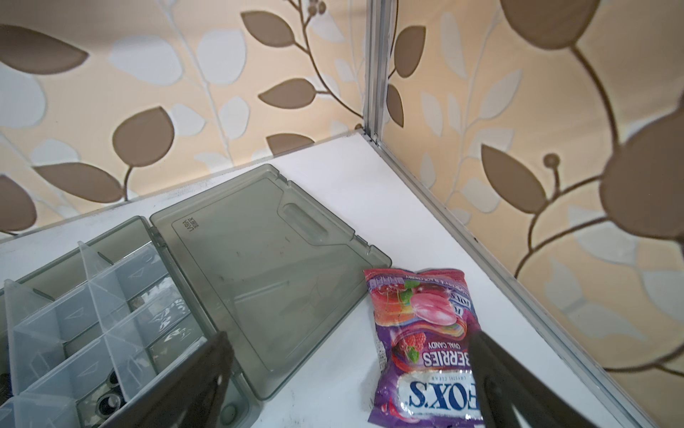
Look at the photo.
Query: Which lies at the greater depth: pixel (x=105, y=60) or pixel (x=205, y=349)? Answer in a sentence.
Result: I think pixel (x=105, y=60).
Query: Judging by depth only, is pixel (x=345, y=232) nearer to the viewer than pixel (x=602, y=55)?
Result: No
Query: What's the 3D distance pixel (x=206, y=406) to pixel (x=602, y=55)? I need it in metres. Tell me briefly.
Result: 0.356 m
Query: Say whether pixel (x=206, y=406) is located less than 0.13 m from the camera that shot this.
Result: Yes
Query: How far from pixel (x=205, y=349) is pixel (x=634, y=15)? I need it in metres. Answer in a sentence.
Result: It comes to 0.348 m.
